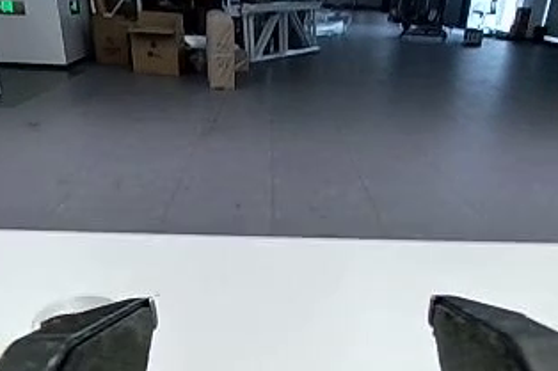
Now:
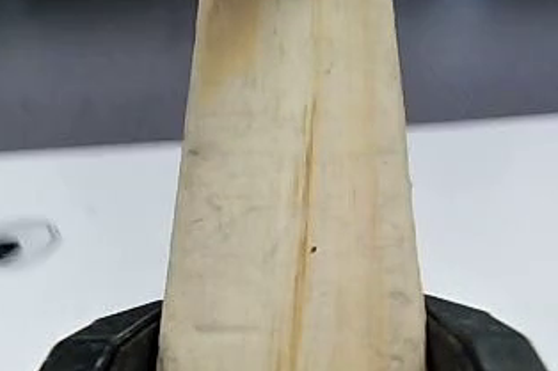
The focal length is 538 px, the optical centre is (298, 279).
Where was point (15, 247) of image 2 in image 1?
hidden
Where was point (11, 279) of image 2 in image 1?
hidden
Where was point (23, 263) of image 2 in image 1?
hidden
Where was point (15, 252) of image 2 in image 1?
hidden
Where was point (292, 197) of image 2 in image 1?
moved
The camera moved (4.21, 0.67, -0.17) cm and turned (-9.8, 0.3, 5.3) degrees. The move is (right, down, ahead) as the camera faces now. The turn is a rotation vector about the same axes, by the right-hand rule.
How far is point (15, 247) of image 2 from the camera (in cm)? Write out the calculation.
Same point in image 1: hidden, so can't triangulate
Depth by eye ≈ 37.4 cm
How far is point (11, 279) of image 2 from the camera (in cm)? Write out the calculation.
Same point in image 1: hidden, so can't triangulate
Depth by eye ≈ 34.7 cm
